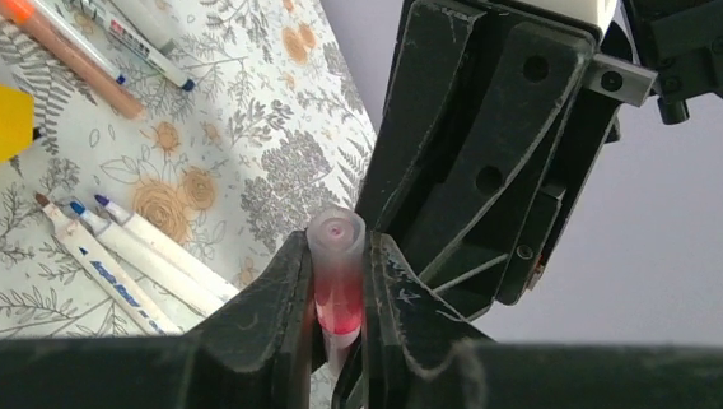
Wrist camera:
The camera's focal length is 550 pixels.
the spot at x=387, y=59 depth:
653 millimetres
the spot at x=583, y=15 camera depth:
154 millimetres
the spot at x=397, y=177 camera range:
167 millimetres
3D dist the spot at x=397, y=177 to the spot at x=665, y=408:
137 millimetres
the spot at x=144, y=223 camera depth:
296 millimetres
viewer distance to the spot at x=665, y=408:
32 millimetres
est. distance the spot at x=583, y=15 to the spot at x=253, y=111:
327 millimetres
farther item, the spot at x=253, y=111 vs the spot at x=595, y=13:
the spot at x=253, y=111
